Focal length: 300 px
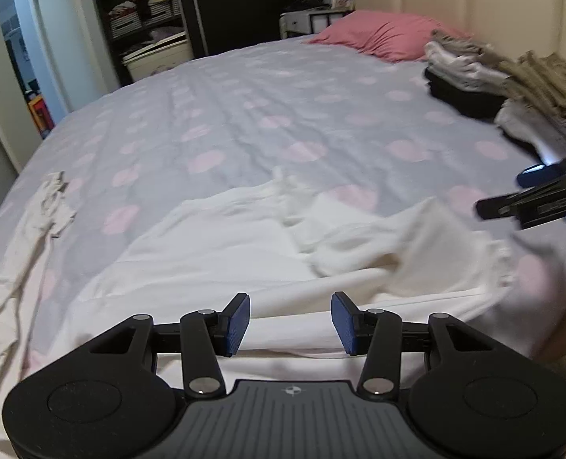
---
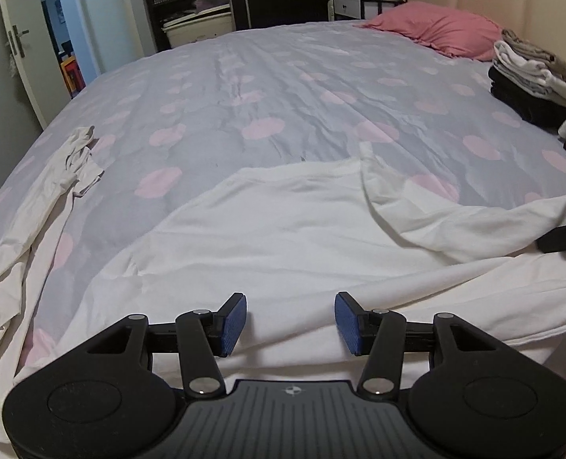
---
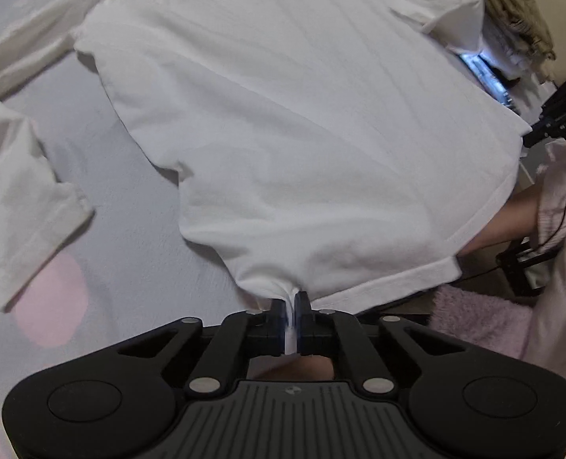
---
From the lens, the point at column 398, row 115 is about 11.4 inches away.
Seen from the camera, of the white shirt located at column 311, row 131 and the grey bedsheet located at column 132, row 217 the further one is the white shirt.
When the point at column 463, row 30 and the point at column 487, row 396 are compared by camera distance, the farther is the point at column 463, row 30.
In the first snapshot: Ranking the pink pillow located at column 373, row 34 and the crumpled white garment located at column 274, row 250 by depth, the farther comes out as the pink pillow.
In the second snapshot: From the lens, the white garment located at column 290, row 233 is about 10.1 inches away.
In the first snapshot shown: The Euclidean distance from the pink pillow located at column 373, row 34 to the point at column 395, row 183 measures 38.5 inches.
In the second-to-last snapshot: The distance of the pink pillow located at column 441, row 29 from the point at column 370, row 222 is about 42.4 inches.
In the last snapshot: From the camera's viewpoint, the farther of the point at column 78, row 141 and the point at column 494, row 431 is the point at column 78, row 141.
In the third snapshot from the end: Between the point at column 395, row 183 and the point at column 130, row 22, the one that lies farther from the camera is the point at column 130, row 22.
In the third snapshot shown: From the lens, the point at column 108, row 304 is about 6.8 inches away.
